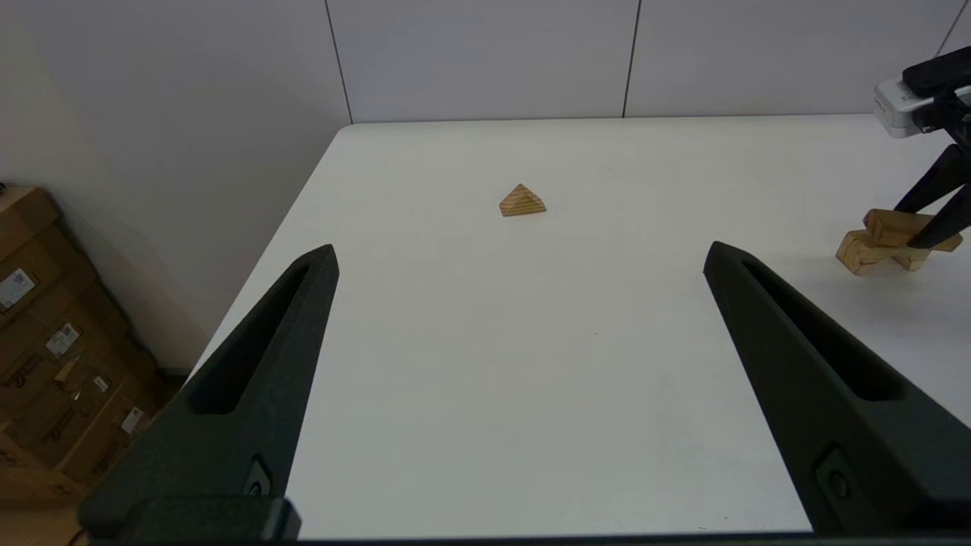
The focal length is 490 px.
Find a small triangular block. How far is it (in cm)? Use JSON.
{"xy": [520, 203], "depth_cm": 52.5}
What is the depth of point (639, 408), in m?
0.338
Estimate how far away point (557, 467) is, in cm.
30.6
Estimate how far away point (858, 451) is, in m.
0.073
